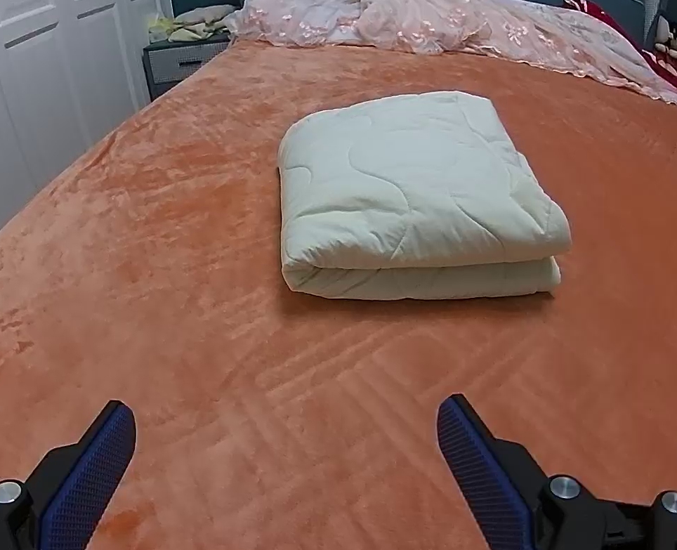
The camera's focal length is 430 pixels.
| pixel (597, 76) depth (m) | 1.171 |
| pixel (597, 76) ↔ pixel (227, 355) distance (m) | 1.486 |
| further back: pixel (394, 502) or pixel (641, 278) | pixel (641, 278) |
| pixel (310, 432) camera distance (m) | 0.290 |
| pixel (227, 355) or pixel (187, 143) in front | pixel (227, 355) |
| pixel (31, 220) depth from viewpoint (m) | 0.494 |
